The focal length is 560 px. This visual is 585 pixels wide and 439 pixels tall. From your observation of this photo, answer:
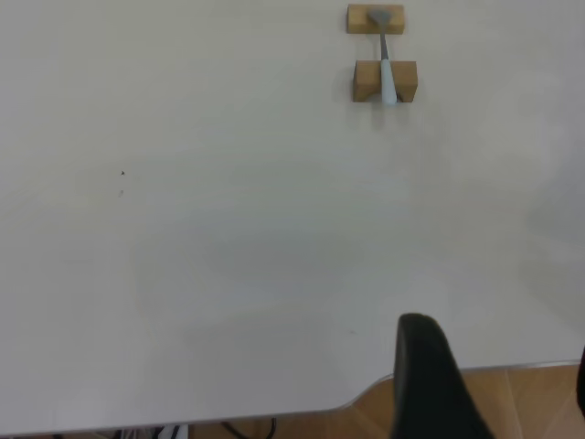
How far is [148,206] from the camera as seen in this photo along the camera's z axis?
52.6cm

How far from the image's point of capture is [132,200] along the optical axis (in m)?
0.53

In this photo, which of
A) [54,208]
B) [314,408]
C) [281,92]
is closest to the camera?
[314,408]

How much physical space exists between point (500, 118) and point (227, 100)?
27.9 centimetres

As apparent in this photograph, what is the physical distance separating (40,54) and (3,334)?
1.006ft

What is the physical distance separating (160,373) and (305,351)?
0.12m

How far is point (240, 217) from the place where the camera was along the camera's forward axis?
52.2 cm

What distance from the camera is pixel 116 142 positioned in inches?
21.96

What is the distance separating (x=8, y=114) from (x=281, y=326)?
13.94 inches

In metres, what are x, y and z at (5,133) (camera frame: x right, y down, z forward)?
(-0.292, -0.093, 0.562)

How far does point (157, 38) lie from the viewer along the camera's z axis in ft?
2.02

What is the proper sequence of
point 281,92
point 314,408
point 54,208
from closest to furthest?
1. point 314,408
2. point 54,208
3. point 281,92

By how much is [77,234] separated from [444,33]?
43.6 cm

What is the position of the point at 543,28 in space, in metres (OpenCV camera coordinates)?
(0.269, -0.217, 0.622)

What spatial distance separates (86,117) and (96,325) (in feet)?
0.72

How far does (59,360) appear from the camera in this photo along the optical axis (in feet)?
1.52

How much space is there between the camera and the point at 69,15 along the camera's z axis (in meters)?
0.63

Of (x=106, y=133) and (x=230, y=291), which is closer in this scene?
(x=230, y=291)

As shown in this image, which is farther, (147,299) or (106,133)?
(106,133)

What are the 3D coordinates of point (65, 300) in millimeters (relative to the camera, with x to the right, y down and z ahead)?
(-201, 64, 487)

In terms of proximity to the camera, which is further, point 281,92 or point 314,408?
point 281,92

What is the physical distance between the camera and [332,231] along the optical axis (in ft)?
1.69

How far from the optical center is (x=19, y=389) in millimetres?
455
